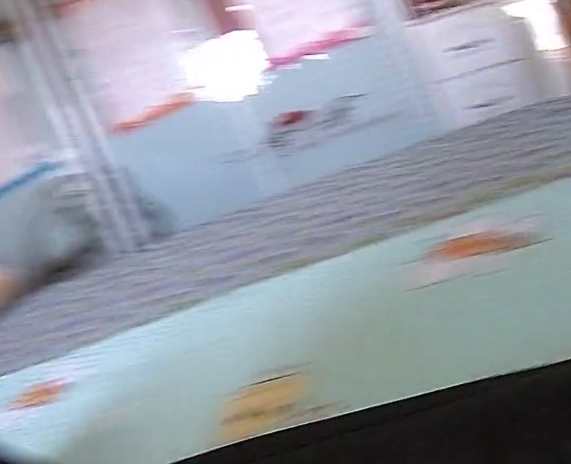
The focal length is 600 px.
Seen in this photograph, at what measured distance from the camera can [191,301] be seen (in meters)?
0.903

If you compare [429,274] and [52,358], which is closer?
[429,274]

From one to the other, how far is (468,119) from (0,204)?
2019 millimetres

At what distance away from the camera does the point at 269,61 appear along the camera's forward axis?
7.747ft

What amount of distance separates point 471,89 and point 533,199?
68.32 inches

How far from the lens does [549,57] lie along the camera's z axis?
2963 mm

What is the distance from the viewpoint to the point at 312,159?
244.3 centimetres

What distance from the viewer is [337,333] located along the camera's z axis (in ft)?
1.899

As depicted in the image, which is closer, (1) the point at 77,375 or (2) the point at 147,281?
(1) the point at 77,375

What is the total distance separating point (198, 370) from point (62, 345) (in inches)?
18.03

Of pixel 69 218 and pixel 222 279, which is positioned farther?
pixel 69 218

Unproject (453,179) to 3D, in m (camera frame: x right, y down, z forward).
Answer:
(0.282, -0.094, 1.011)

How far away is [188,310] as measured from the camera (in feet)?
2.820

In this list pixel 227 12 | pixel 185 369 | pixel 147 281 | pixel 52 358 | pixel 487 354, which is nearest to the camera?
pixel 487 354

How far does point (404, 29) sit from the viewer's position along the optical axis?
7.533 feet

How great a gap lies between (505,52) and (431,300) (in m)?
2.034

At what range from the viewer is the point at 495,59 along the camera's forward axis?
7.520 feet

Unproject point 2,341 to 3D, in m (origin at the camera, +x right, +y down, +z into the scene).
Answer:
(-0.622, 0.226, 1.237)

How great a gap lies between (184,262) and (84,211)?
1.490m

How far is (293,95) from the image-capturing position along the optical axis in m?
2.388

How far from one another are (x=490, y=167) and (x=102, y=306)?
2.457 ft

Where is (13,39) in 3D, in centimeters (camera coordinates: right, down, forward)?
(-113.0, -86.9, 237.0)

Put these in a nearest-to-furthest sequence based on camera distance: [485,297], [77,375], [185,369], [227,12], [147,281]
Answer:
1. [485,297]
2. [185,369]
3. [77,375]
4. [147,281]
5. [227,12]
